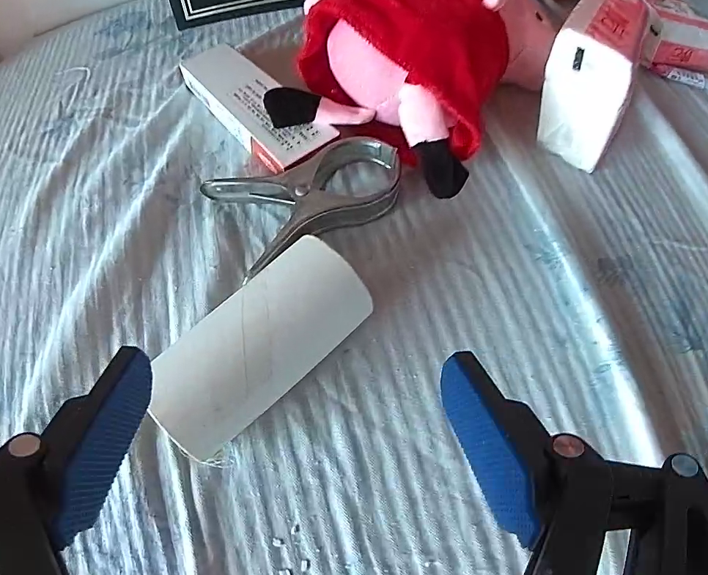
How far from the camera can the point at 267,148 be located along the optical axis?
0.232m

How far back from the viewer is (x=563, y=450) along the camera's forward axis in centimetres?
7.9

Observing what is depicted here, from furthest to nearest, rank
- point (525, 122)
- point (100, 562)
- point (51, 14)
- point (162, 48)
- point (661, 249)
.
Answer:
point (51, 14)
point (162, 48)
point (525, 122)
point (661, 249)
point (100, 562)

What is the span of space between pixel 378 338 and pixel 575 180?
0.161 m

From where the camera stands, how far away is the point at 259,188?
9.11 inches

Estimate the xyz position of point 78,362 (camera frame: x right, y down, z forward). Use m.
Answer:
(-0.137, 0.042, 0.195)

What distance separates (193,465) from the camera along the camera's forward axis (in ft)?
0.587

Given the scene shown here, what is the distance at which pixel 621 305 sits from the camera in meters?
0.216

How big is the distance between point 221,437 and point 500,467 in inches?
4.62

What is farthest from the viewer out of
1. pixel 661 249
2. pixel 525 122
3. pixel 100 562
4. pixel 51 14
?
pixel 51 14

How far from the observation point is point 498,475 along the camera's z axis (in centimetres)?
8.4

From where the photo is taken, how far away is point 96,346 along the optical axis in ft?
0.654

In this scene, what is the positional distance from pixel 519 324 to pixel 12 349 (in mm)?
270

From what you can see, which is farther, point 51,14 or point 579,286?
point 51,14

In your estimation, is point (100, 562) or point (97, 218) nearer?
point (100, 562)

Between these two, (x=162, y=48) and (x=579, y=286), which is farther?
(x=162, y=48)

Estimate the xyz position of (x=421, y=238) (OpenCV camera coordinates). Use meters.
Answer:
(0.036, -0.025, 0.233)

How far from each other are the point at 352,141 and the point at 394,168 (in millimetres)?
28

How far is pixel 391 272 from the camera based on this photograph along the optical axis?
0.735 feet

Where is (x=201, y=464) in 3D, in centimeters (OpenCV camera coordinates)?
(-6.4, 7.9, 18.0)

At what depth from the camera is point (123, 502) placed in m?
0.168

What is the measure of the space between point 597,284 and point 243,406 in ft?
0.621

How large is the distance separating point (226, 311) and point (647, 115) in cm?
33.8
